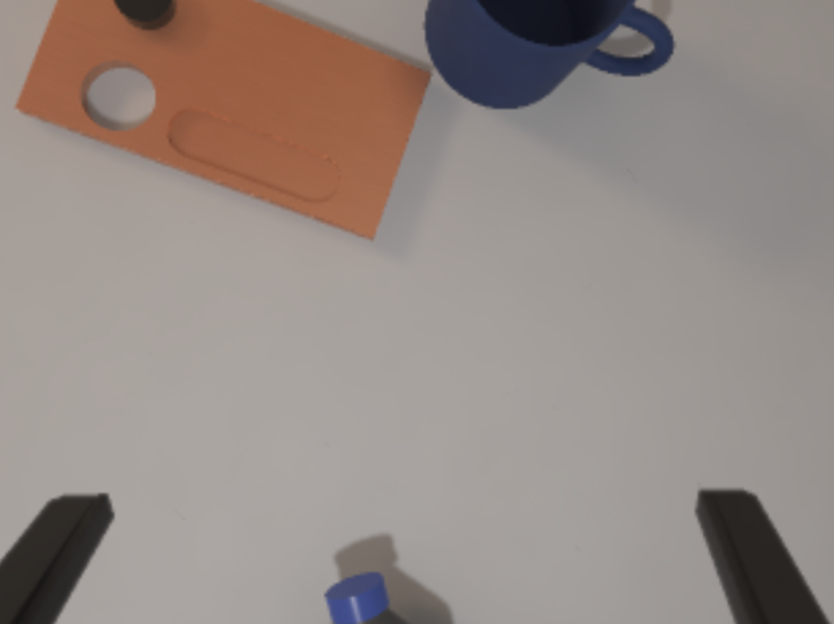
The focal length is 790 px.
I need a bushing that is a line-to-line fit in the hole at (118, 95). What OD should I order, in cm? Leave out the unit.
3.6

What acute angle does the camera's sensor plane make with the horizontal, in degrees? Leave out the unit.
7

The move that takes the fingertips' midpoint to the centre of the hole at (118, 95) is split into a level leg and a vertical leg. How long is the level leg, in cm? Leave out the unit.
17.7

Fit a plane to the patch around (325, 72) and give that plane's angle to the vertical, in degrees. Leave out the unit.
90

